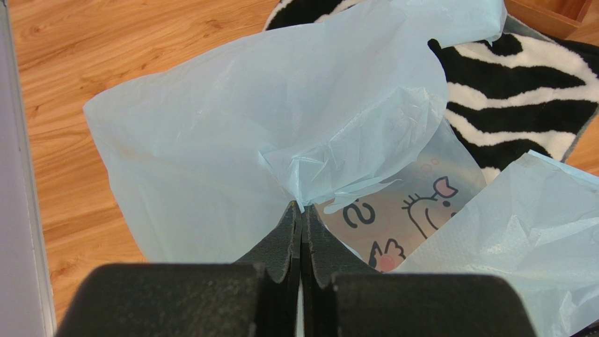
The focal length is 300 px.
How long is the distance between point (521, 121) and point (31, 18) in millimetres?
677

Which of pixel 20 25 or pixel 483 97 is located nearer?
pixel 483 97

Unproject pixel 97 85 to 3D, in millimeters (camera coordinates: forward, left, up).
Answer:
(415, 285, 119)

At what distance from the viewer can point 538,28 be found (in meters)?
0.351

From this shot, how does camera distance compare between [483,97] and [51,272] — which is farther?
[51,272]

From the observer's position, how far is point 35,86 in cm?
42.3

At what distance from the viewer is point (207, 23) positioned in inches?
16.53

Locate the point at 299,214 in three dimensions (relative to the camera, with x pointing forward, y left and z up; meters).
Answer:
(0.127, 0.002, -0.018)

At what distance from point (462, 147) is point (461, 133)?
0.69 inches

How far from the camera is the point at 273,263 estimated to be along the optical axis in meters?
0.078

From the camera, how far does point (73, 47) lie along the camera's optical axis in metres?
0.429

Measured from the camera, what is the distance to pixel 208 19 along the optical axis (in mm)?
421

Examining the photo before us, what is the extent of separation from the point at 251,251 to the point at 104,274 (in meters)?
0.056

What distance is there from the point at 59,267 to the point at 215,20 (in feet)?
1.245

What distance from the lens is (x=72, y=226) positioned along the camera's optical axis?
38.3 centimetres

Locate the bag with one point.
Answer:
[231, 141]

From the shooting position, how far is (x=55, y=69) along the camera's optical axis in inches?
16.75

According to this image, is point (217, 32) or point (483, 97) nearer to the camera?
point (483, 97)
